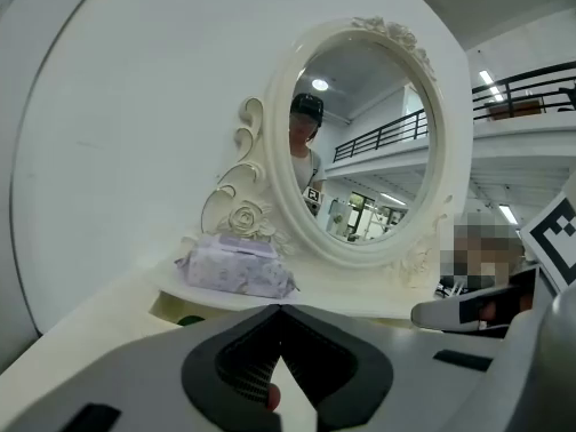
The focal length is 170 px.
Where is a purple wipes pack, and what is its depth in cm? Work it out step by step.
Position in the image: (236, 265)
Opposite edges: (184, 256), (290, 272)
Span in the image = sqrt((290 - 184)^2 + (272 - 256)^2) = 107 px
Real span ≈ 15.0 cm
Depth = focal length * real span / span in the image = 170 * 15.0 / 107 = 23.8 cm
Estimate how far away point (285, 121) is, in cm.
29.6
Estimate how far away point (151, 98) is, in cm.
28.6
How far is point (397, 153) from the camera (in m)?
3.299
